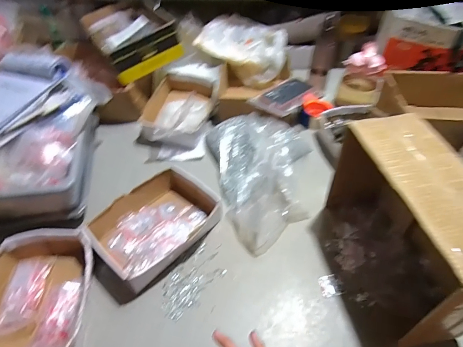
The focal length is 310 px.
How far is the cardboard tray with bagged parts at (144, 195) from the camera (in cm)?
64.4
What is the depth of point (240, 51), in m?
0.985
